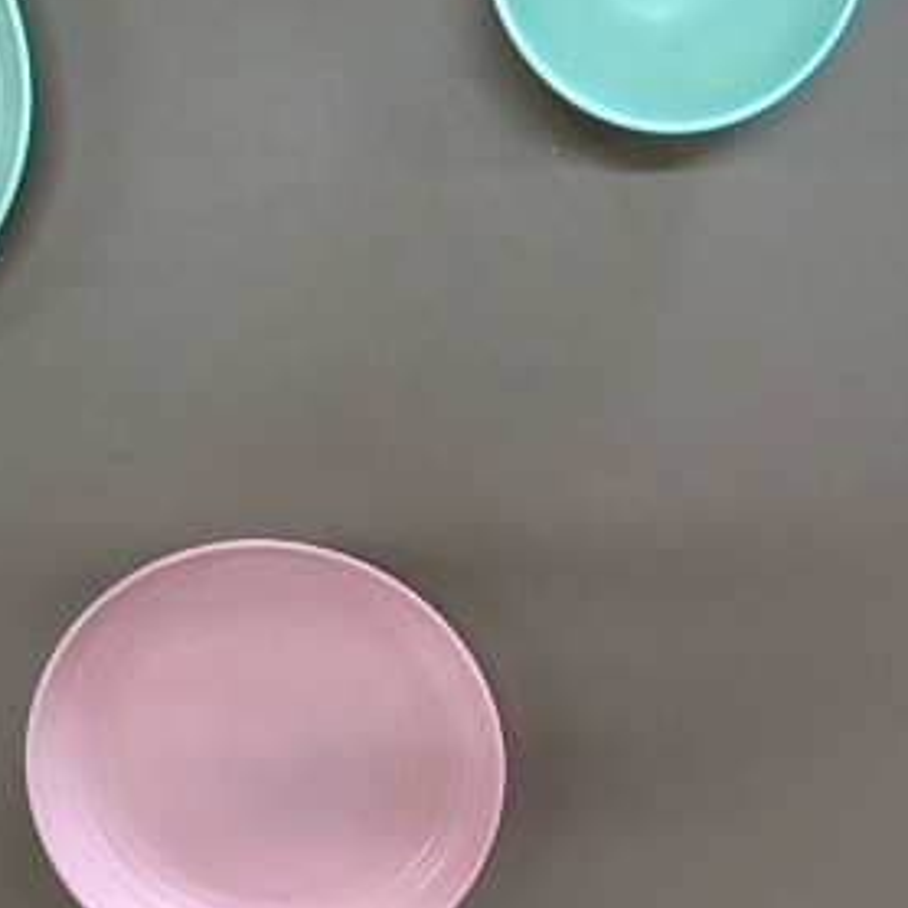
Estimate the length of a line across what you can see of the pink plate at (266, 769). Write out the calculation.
Actual size ≈ 19.8 cm
Edge pixels: (27, 765), (504, 765)
Size in pixels = 504 - 27 = 477 px
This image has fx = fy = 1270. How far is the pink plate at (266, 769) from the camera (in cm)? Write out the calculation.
Depth = focal length * actual size / size in pixels = 1270 * 19.8 / 477 = 52.7 cm
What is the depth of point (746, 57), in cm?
45.5
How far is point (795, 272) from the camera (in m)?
0.50
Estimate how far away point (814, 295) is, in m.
0.51
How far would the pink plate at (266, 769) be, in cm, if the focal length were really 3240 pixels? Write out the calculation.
Depth = focal length * actual size / size in pixels = 3240 * 19.8 / 477 = 134.5 cm
